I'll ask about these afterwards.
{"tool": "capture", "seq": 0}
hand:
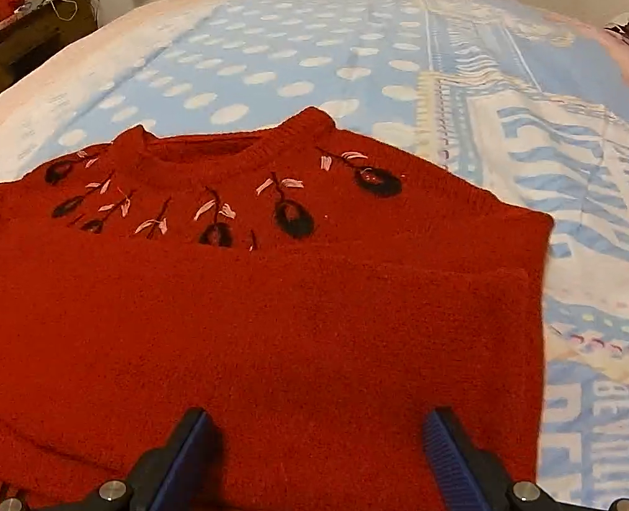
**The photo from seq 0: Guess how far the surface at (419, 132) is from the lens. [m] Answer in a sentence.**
The camera is separated from the surface at (419, 132) by 0.250 meters.

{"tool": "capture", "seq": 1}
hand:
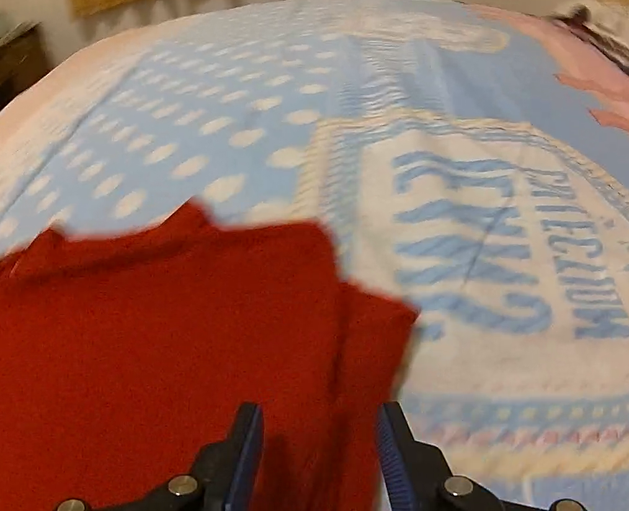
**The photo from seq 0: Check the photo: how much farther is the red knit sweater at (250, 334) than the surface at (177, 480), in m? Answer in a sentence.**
Subtracting the depth of the surface at (177, 480) from that of the red knit sweater at (250, 334) gives 0.058 meters.

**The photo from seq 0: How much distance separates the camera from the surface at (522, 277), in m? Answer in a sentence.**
The photo places the surface at (522, 277) at a depth of 0.139 meters.

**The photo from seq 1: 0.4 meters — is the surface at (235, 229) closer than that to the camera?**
Yes.

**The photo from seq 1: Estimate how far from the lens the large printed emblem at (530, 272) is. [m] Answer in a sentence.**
The distance from the camera to the large printed emblem at (530, 272) is 0.211 meters.

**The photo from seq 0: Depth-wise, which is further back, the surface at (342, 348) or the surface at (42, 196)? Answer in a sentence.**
Of the two, the surface at (342, 348) and the surface at (42, 196), the farther is the surface at (42, 196).

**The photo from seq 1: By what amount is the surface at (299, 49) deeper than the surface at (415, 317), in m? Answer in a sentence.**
The surface at (299, 49) is more remote from the camera than the surface at (415, 317) by 0.333 meters.

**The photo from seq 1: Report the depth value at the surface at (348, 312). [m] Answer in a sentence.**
The distance from the camera to the surface at (348, 312) is 0.193 meters.

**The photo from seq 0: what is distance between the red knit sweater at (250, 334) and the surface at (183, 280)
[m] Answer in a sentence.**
The distance separating the red knit sweater at (250, 334) and the surface at (183, 280) is roughly 0.046 meters.

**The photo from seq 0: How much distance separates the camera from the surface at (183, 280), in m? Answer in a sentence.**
The distance from the camera to the surface at (183, 280) is 0.157 meters.

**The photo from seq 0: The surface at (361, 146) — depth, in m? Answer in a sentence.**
Measured from the camera, the surface at (361, 146) is 0.225 meters away.

